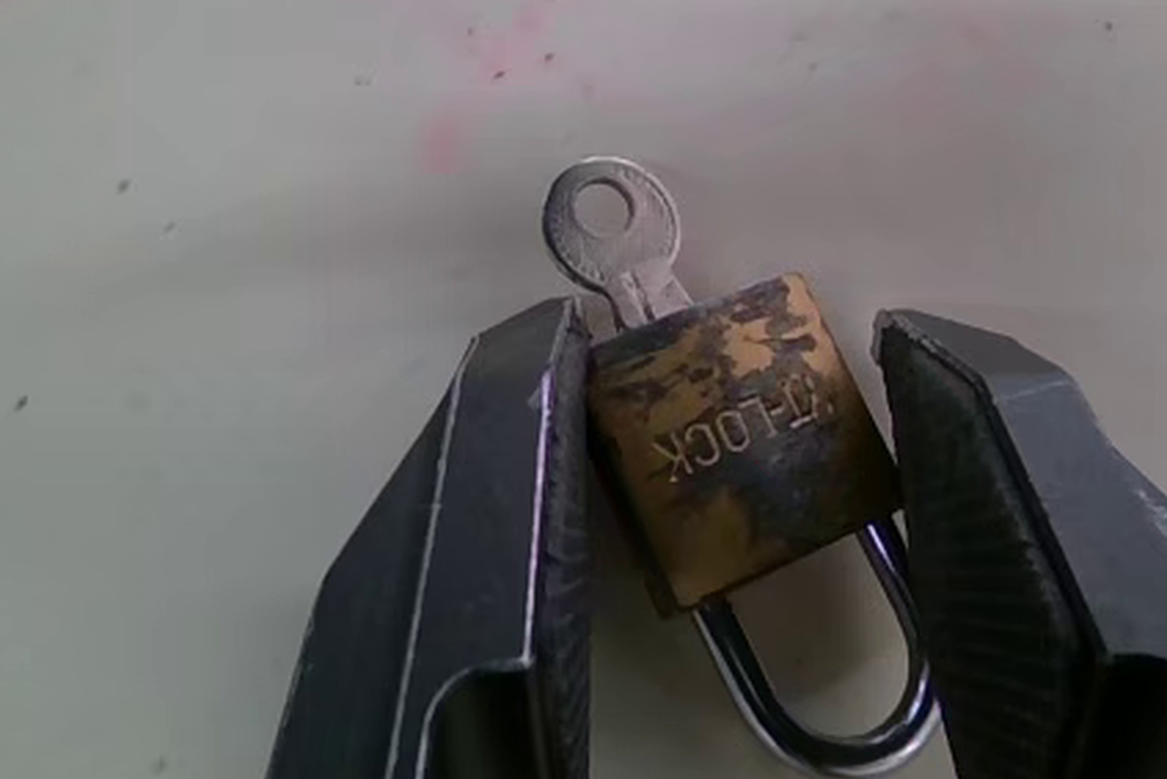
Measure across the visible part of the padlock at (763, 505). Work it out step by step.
Actual size ~ 6.5 cm
Endpoints: (619, 161), (876, 775)
Size in the image = sqrt((876 - 619)**2 + (775 - 161)**2) = 666 px
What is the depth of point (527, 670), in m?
0.060
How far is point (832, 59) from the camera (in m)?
0.124
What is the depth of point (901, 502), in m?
0.094
